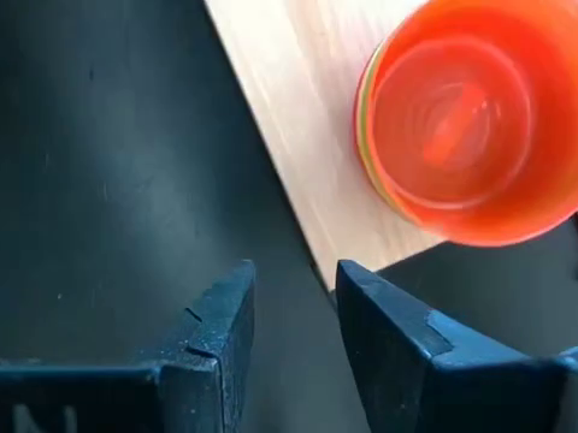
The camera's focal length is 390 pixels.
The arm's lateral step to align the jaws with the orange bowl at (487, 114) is 11.5 centimetres to the right.
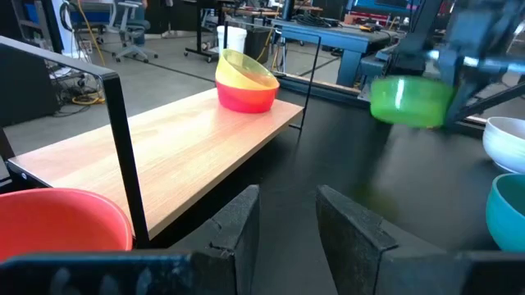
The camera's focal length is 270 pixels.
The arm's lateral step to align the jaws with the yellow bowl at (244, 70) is 4.7 centimetres to the left.
